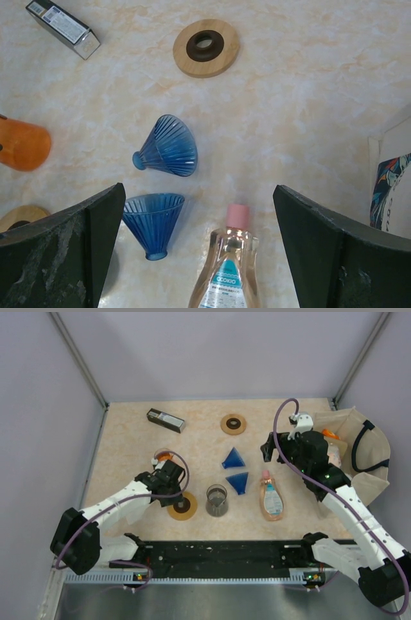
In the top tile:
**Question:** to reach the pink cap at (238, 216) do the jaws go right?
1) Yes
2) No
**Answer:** 1

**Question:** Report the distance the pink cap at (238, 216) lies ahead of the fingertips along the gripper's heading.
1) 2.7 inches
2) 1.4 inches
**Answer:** 1

